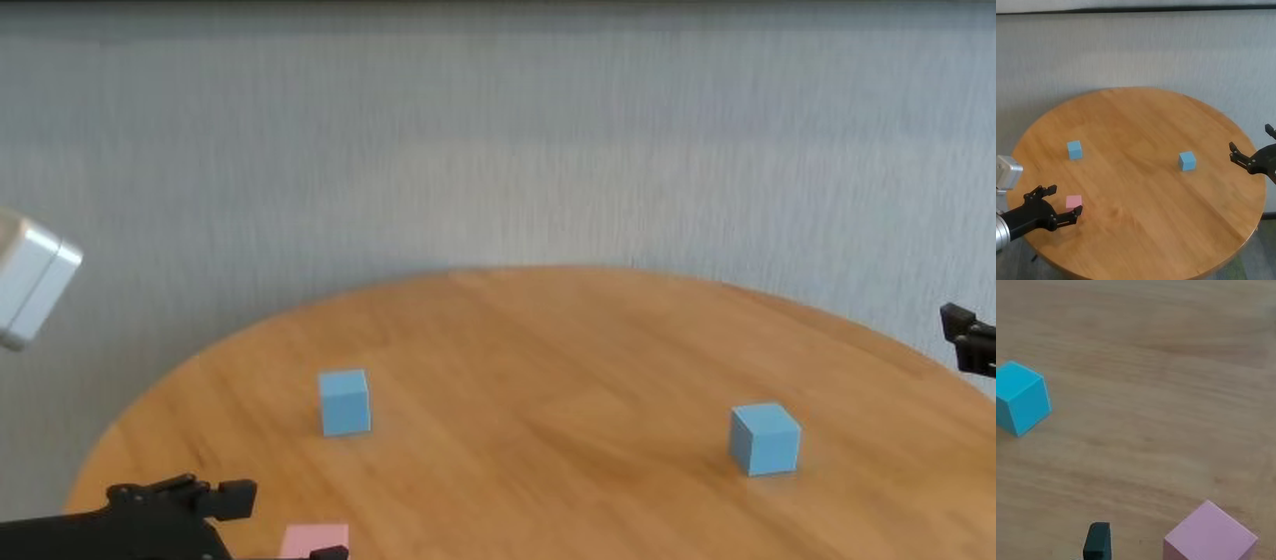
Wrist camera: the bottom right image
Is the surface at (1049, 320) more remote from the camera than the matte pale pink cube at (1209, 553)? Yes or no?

Yes.

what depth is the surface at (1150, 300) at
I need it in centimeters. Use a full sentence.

The range from the camera to the surface at (1150, 300) is 40.4cm.

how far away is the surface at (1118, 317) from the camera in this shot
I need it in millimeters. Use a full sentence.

In this image, the depth of the surface at (1118, 317) is roughly 382mm.

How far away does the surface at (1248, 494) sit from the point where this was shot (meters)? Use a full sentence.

The range from the camera to the surface at (1248, 494) is 0.237m.

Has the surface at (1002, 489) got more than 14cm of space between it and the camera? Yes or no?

Yes.

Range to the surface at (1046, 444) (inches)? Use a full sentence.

The camera is separated from the surface at (1046, 444) by 10.7in.

